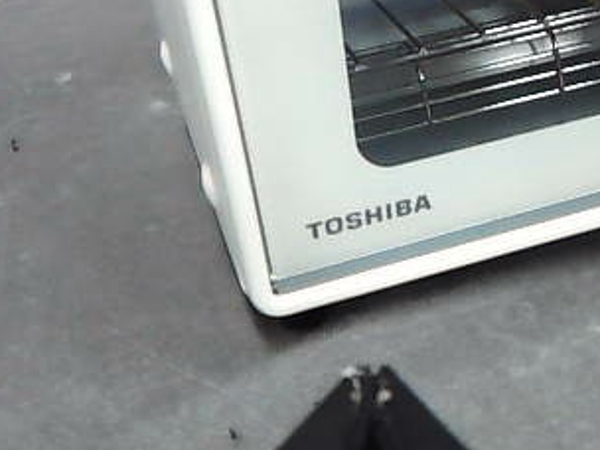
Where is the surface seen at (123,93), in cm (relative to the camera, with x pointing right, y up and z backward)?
(-10.1, 7.6, -52.4)

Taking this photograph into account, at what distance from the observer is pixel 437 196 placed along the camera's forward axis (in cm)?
28.7

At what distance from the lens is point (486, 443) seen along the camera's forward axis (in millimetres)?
268

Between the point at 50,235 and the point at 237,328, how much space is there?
0.119 metres

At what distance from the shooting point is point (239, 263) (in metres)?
0.289

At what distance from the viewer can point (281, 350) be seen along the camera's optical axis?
31.7 centimetres

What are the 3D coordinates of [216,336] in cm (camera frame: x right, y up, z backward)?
(-3.0, -4.1, -32.9)

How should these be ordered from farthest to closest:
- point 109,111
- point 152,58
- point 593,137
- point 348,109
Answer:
point 152,58 > point 109,111 > point 593,137 > point 348,109

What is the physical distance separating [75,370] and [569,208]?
182 mm

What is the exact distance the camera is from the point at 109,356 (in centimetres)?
33.0

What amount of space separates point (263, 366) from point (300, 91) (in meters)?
0.105

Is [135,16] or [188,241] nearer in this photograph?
[188,241]

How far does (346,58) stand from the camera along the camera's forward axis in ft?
0.839

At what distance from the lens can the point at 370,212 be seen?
0.283 meters

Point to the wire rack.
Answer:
(555, 16)

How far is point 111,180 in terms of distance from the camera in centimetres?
43.9

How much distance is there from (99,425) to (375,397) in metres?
0.203

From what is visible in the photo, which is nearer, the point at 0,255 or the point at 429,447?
the point at 429,447
